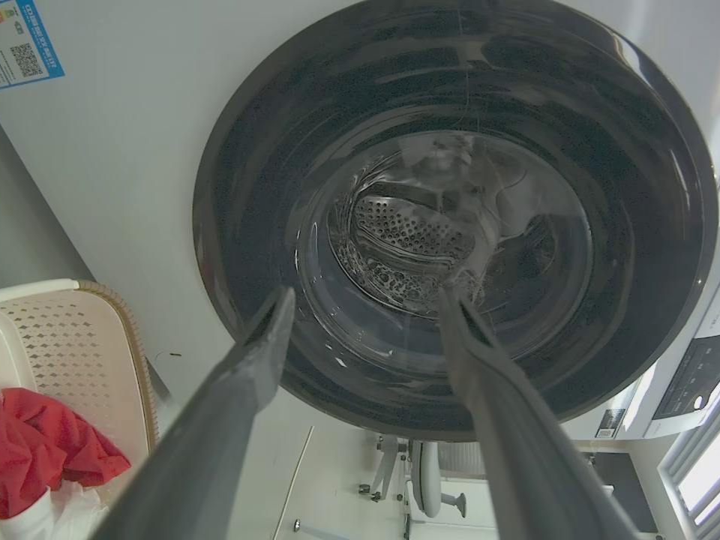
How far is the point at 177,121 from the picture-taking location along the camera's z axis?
31.0 cm

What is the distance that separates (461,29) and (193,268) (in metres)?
0.341

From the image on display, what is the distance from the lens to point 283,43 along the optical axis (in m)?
0.244

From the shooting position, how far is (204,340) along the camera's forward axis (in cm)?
48.7

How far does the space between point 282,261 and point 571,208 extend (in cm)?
26.9

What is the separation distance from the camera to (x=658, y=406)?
1.412ft

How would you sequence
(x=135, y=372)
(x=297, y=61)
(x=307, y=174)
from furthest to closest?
(x=135, y=372)
(x=307, y=174)
(x=297, y=61)

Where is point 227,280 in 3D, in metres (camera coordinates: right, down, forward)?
(-0.134, 0.011, 0.373)

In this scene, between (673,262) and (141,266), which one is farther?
(141,266)

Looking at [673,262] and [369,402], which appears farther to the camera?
[369,402]

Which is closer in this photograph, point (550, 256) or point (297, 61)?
point (297, 61)

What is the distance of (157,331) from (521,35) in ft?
1.702

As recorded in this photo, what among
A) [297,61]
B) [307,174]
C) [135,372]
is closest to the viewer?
[297,61]

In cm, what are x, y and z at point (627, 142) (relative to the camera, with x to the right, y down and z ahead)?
(19.1, -9.1, 25.6)

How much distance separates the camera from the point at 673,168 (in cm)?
25.4

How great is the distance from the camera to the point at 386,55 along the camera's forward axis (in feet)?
0.800

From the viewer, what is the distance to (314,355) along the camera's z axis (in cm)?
43.5

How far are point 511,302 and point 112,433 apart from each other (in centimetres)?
47.1

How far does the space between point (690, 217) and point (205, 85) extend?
387 mm

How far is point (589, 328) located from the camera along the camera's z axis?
0.361m

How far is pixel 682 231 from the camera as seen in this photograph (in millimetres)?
275

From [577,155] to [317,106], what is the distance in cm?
20.1

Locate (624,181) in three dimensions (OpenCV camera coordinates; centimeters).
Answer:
(20.1, -6.7, 27.4)
